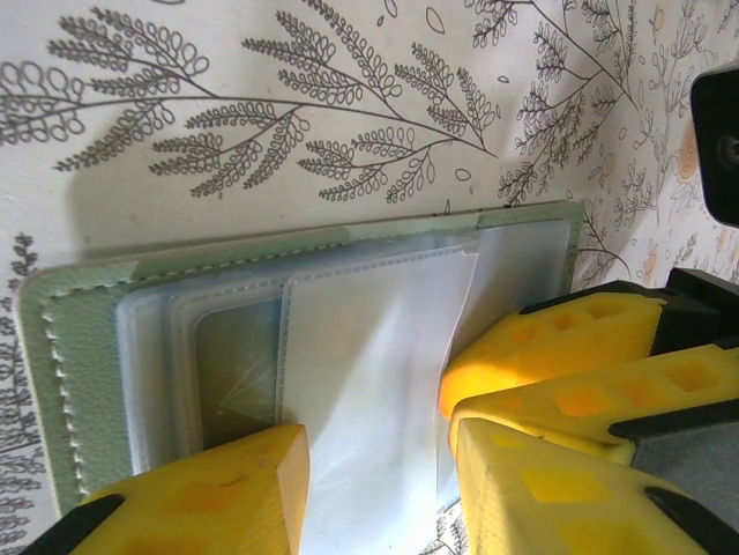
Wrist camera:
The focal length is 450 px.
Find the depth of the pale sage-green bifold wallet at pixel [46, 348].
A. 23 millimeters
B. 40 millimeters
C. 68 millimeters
C
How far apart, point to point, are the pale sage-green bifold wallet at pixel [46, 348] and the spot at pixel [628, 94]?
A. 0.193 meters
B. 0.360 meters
A
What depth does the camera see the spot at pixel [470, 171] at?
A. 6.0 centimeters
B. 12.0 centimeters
B
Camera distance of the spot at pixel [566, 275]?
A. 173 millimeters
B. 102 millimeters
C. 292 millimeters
A
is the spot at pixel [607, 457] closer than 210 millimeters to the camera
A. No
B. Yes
B
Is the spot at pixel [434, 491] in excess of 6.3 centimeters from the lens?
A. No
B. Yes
B
